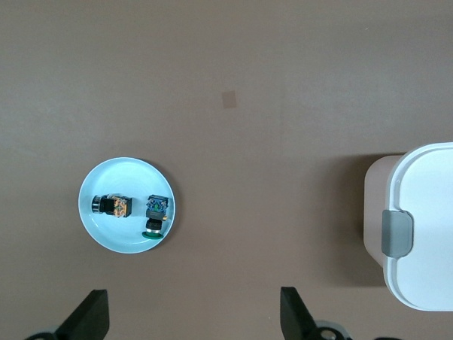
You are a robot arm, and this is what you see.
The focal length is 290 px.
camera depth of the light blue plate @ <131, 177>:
55 centimeters
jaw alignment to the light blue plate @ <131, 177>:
15 centimeters to the left, 4 centimeters up
